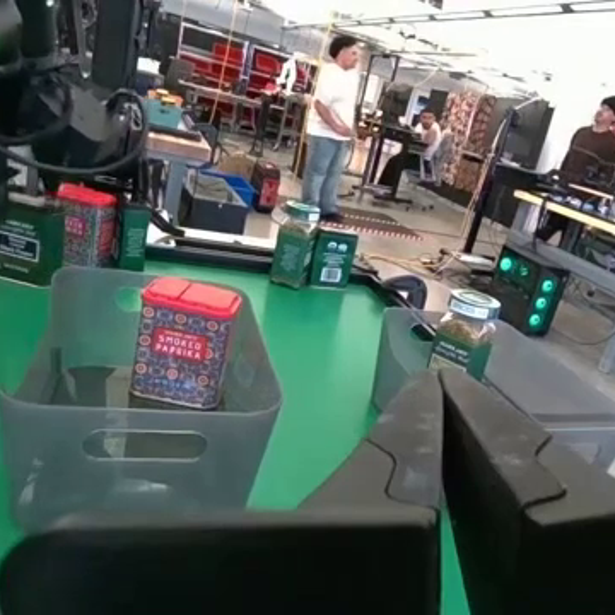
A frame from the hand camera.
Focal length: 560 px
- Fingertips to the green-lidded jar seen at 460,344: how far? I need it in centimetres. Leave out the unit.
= 38.6
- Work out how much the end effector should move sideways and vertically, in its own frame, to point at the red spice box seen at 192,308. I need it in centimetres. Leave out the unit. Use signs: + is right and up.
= -12.4, -6.4
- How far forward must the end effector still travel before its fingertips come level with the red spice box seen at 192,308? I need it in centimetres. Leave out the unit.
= 22.0
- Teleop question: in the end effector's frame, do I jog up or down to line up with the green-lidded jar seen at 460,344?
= down
